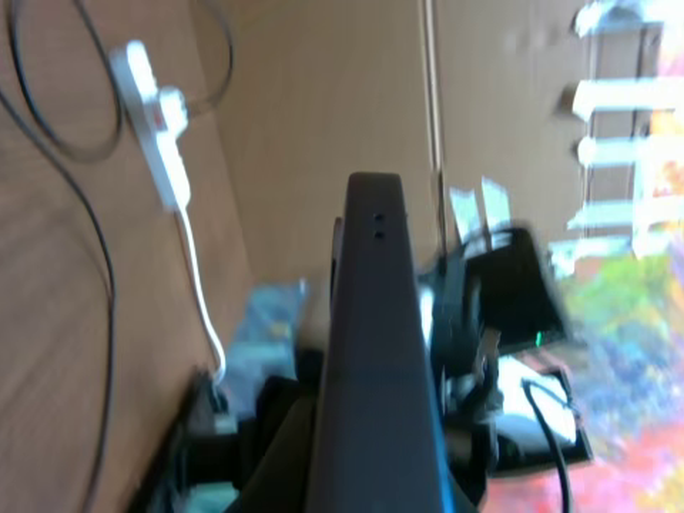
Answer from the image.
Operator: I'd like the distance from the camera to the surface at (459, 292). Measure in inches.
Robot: 9.5 inches.
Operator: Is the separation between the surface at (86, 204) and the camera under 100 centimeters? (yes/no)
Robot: Yes.
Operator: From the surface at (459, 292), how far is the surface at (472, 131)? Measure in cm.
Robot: 78.5 centimeters.
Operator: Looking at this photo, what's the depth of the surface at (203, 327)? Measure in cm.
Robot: 72.5 centimeters.
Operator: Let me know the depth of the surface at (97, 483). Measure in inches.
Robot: 16.7 inches.
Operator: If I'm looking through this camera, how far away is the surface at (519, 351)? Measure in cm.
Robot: 24.5 centimeters.
